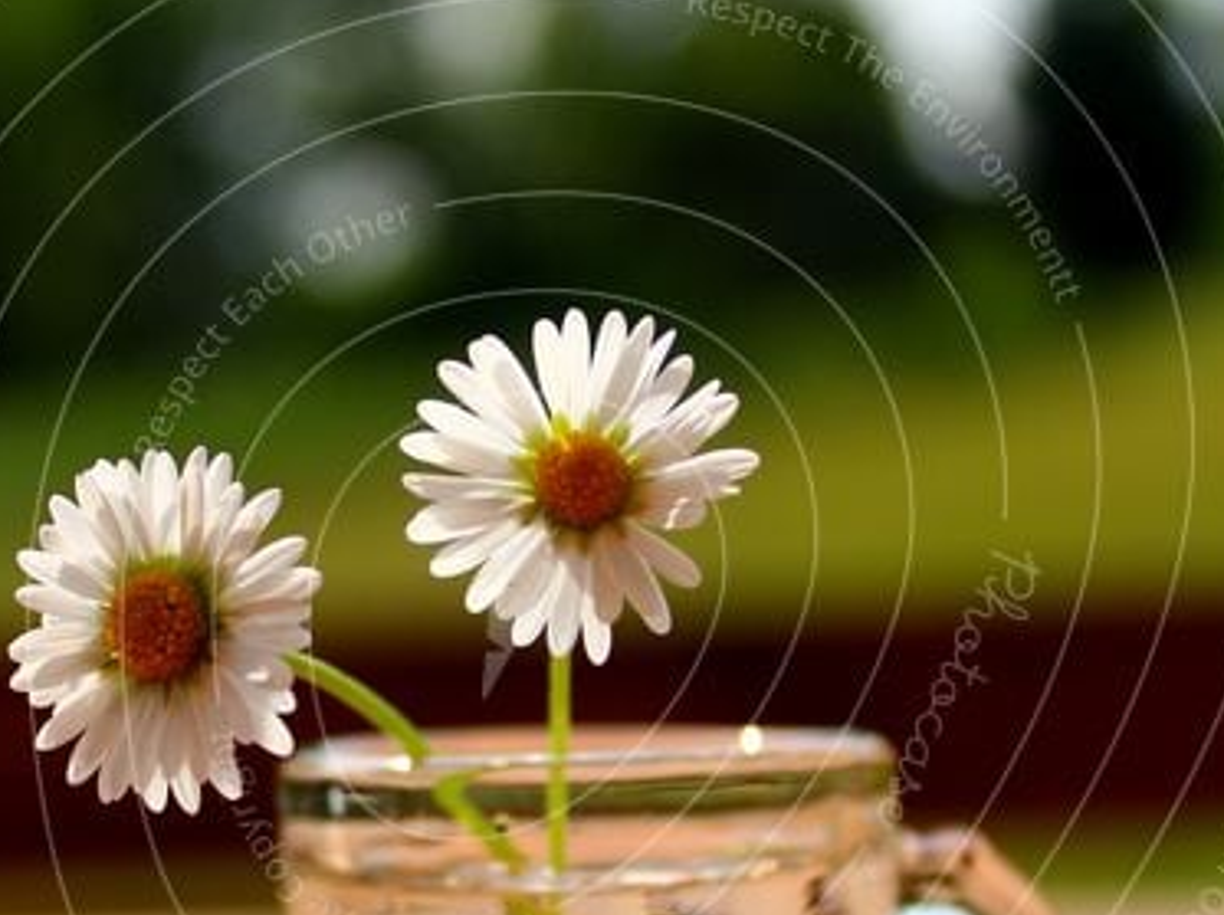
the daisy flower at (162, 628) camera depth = 11.6 inches.
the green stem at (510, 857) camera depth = 12.0 inches.
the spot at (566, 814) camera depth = 11.9 inches.
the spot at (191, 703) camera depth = 11.6 inches.
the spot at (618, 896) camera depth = 11.9 inches.
